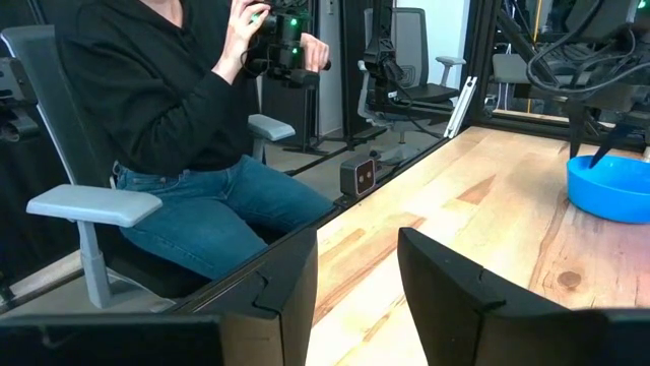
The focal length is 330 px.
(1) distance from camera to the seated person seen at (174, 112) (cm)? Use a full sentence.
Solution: From the lens, the seated person seen at (174, 112) is about 56.5 cm away.
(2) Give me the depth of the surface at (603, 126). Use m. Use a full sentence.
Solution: Relative to the camera, the surface at (603, 126) sits at a depth of 0.637 m.
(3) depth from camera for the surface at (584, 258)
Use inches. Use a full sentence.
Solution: The surface at (584, 258) appears at a camera distance of 13.4 in.
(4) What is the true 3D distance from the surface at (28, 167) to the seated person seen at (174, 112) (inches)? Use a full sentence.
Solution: The estimated distance from the seated person seen at (174, 112) to the surface at (28, 167) is 42.2 in.
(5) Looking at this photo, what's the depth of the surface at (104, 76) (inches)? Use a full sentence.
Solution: In this image, the depth of the surface at (104, 76) is roughly 20.6 in.
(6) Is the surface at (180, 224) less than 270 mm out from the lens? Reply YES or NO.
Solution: NO
